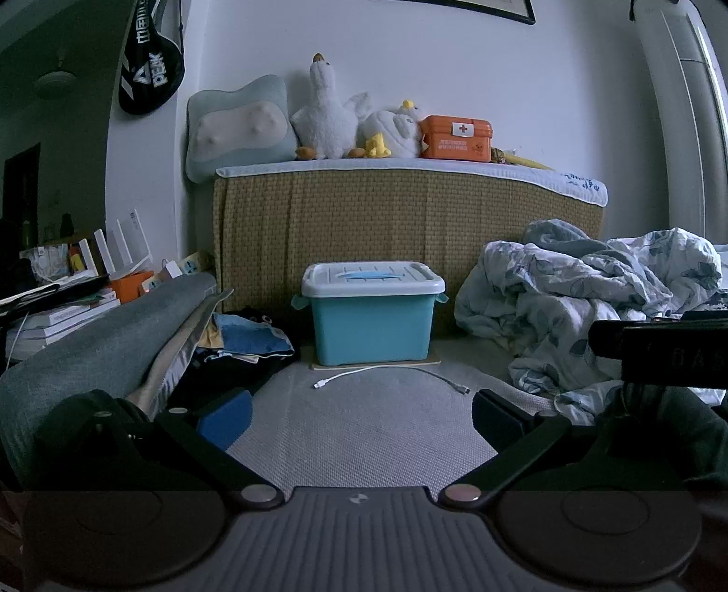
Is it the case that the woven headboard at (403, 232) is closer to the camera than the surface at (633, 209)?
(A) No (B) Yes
(B) Yes
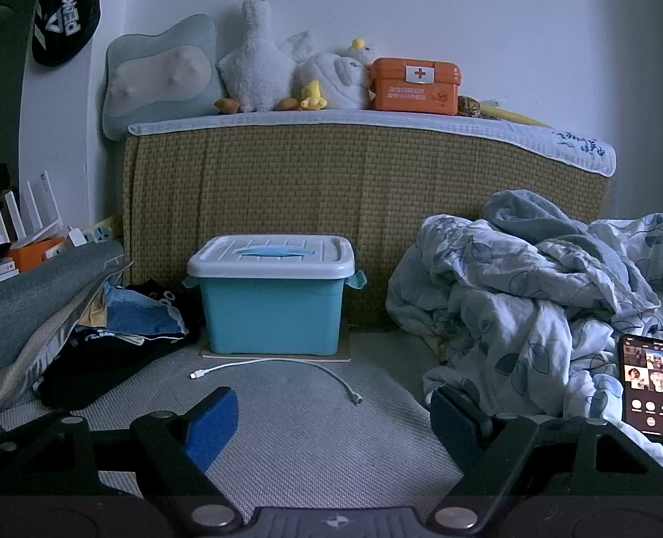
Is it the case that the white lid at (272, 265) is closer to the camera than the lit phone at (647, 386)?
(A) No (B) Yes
(A) No
